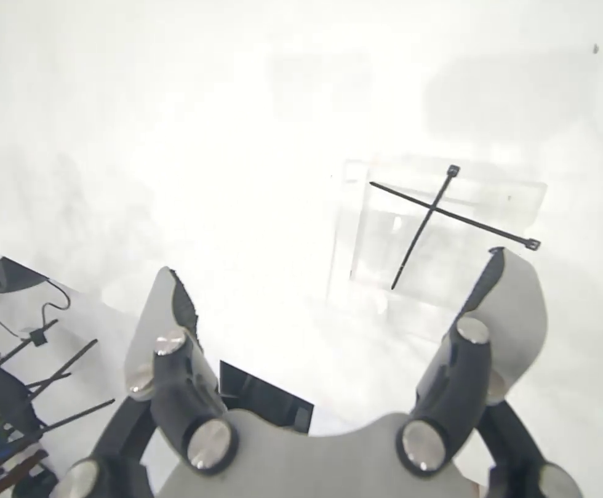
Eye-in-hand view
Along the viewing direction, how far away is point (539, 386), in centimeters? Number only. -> 16.2
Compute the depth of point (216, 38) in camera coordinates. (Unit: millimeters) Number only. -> 212
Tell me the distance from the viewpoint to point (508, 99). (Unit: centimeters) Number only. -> 13.8
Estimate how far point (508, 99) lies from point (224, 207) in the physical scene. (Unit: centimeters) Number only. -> 21.4
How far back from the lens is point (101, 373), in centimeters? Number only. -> 223.6
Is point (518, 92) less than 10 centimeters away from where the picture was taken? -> No
